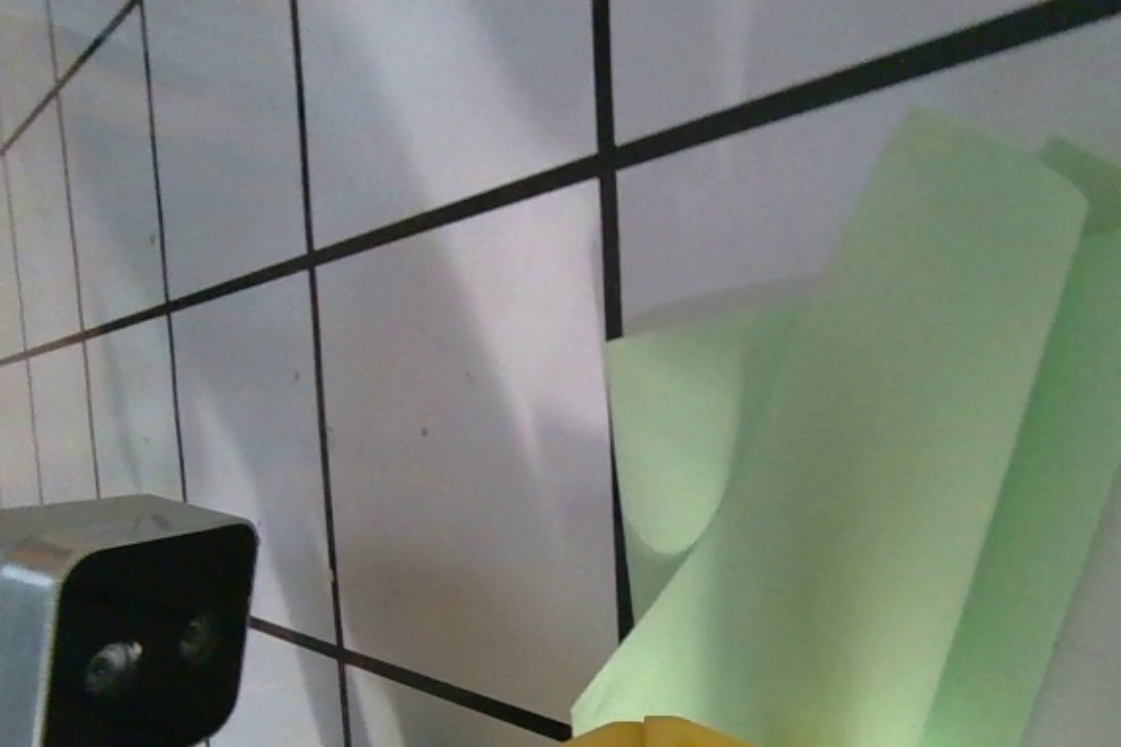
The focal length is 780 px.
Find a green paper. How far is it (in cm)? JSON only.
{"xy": [863, 503], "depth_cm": 9.7}
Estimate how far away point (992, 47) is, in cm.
8.6
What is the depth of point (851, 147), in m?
0.098
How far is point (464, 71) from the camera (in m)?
0.146
